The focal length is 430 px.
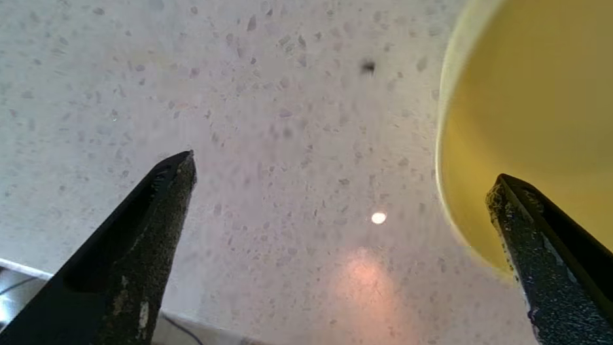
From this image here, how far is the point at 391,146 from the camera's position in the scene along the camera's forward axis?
0.170 metres

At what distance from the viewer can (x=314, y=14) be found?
5.60 inches

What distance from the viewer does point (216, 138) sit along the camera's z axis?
6.63 inches

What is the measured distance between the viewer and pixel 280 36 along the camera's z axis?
0.480 ft

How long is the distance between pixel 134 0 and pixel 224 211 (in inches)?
3.52

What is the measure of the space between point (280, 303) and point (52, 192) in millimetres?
120

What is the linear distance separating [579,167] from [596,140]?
0.037ft

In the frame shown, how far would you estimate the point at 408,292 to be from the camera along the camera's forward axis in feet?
0.706

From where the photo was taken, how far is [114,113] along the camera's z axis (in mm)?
162

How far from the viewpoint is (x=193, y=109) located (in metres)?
0.162

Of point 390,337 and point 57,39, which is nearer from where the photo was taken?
point 57,39

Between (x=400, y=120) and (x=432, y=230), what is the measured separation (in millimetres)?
59

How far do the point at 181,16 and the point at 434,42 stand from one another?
0.085 metres

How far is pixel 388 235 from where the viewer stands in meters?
0.195

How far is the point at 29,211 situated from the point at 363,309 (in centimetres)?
16.7

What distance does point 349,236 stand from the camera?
19.6 centimetres

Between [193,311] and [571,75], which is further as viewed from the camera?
[193,311]

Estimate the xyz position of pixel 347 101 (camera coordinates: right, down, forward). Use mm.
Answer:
(15, -26, 159)

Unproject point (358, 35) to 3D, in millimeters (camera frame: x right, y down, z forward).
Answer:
(18, -46, 146)

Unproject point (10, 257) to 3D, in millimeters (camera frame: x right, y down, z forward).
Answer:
(-144, 41, 203)

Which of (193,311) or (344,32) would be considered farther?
(193,311)
